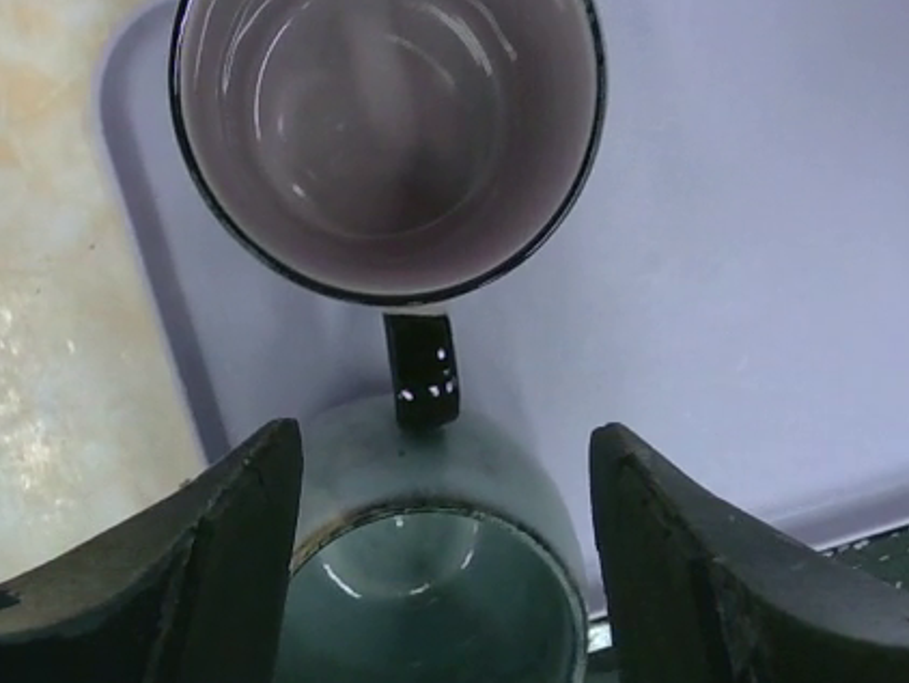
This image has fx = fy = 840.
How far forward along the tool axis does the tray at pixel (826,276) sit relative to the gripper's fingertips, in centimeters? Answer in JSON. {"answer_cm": 11.5}
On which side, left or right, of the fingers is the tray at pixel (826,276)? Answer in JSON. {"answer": "right"}
